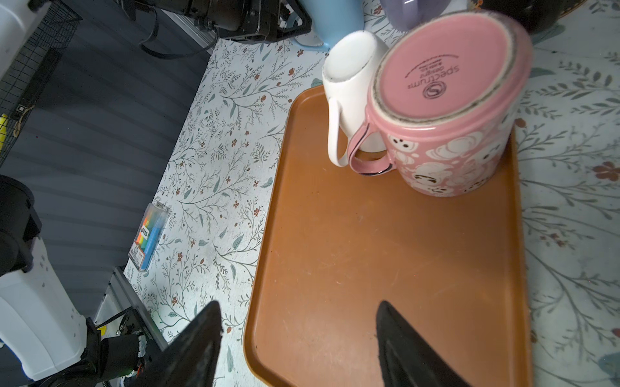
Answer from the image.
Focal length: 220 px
Input: If a curtain were drawn across the photo starting from the left edge, would the pink mug seen at column 453, row 74 be hidden before the centre is?
Output: no
Input: Suppose a cable pulls the pink mug seen at column 453, row 74 and the blue mug seen at column 336, row 16 toward the lens at the same speed. Does the blue mug seen at column 336, row 16 arrive first?
Output: no
Input: If the camera pans right, does the pink mug seen at column 453, row 74 leave the frame earlier or later than whatever is at the centre right now?
Output: later
Input: Project the centers of the blue mug seen at column 336, row 16 and the black mug seen at column 537, row 14 onto the image's horizontal axis. Which end of the resulting interval, right or left, comes from the blue mug seen at column 336, row 16?
Output: left
Input: Suppose the frame were flipped horizontally; would the white mug seen at column 352, row 62 then be leftward of the black mug seen at column 537, row 14?
Output: no
Input: If the camera fired its flash, would the blue mug seen at column 336, row 16 catch less of that light than the black mug seen at column 537, row 14?
Output: yes
